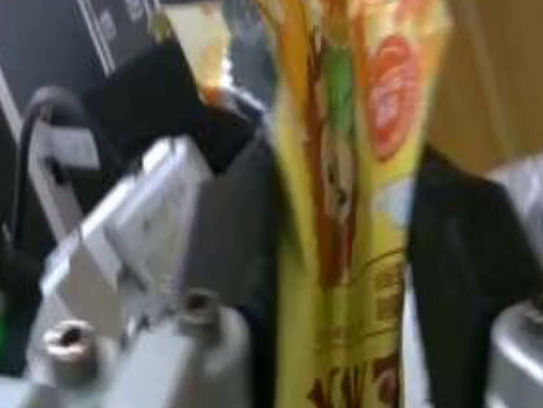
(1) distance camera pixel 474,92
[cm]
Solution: About 55.3 cm from the camera.
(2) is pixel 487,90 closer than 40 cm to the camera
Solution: no
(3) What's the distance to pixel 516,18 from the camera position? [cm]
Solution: Roughly 58.4 cm.
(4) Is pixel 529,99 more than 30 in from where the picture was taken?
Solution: no
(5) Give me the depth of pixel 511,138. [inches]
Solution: I'd estimate 22.7 in.
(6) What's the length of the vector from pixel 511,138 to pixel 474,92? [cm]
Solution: 5.5 cm or so.
